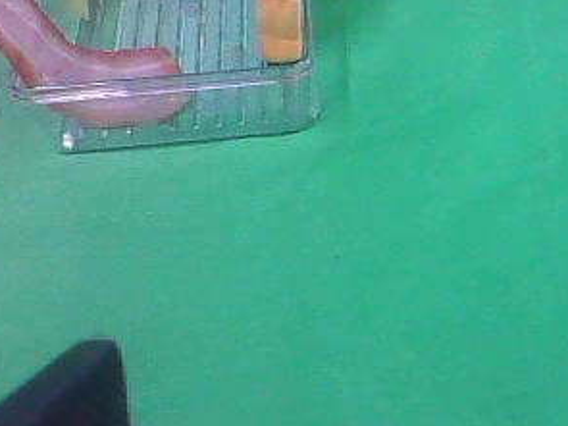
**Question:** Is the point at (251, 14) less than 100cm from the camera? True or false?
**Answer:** true

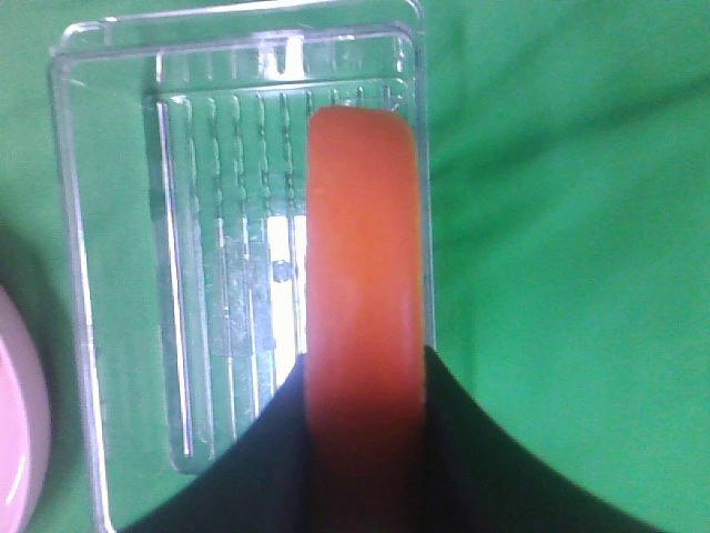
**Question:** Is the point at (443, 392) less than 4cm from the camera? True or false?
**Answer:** false

